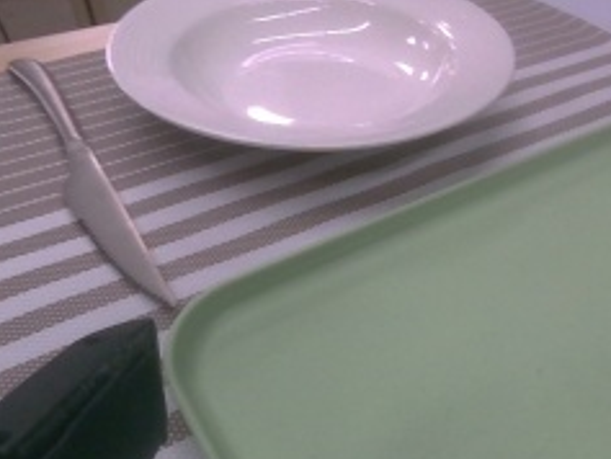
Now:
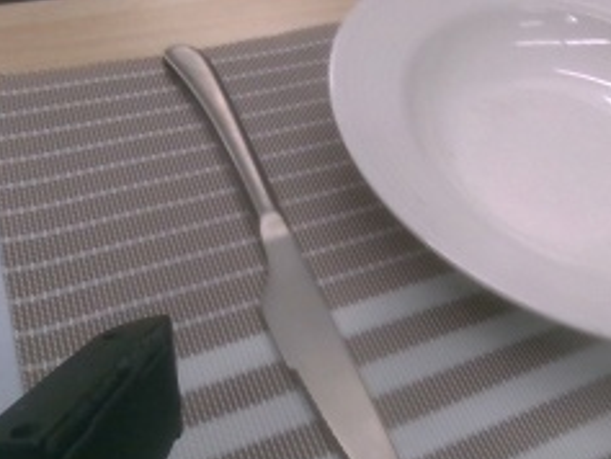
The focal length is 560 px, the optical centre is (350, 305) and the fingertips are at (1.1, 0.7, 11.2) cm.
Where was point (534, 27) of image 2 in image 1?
[265, 10]
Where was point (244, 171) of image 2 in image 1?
[59, 120]
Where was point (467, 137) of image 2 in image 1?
[230, 83]
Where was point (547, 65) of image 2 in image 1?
[281, 32]
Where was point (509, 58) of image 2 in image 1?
[253, 30]
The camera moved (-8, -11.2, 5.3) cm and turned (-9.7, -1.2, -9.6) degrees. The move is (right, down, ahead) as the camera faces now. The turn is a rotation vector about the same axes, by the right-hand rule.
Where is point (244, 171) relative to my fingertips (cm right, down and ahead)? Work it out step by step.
Same point in image 1: (59, 120)
Lens distortion: small
With the camera's turn undone = (59, 120) rotated by (9.7, 1.2, 9.6) degrees = (96, -40)
Disparity in y = -40 - 171 = -211 px
Pixels from centre = -40 - 305 = -345 px
Depth = (focal length * move down - pixels from centre * move ahead) / disparity = (560 * (-11.2) - (-345) * 5.3) / (-211) = (-6272 - (-1828.5)) / (-211) = -4443.5 / (-211) = 21.1 cm
Right of the camera = (x - centre x) * depth / focal length = (244 - 350) * 21.1 / 560 = -4.0 cm
Down from the camera = (y - centre y) * depth / focal length = (171 - 305) * 21.1 / 560 = -5.0 cm
Offset = (right, down, depth) - fingertips = (-4.0, -5.0, 21.1) - (1.1, 0.7, 11.2) = (-5.1, -5.7, 9.9) cm
Between the fingers? no
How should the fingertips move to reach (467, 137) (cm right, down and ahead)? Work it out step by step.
Same point in image 1: (230, 83)
Lens distortion: small
With the camera's turn undone = (230, 83) rotated by (9.7, 1.2, 9.6) degrees = (282, -52)
Disparity in y = -52 - 137 = -189 px
Pixels from centre = -52 - 305 = -357 px
Depth = (focal length * move down - pixels from centre * move ahead) / disparity = (560 * (-11.2) - (-357) * 5.3) / (-189) = (-6272 - (-1892.1)) / (-189) = -4379.9 / (-189) = 23.2 cm
Right of the camera = (x - centre x) * depth / focal length = (467 - 350) * 23.2 / 560 = 4.8 cm
Down from the camera = (y - centre y) * depth / focal length = (137 - 305) * 23.2 / 560 = -7.0 cm
Offset = (right, down, depth) - fingertips = (4.8, -7.0, 23.2) - (1.1, 0.7, 11.2) = (3.7, -7.7, 12.0) cm
Between the fingers? no
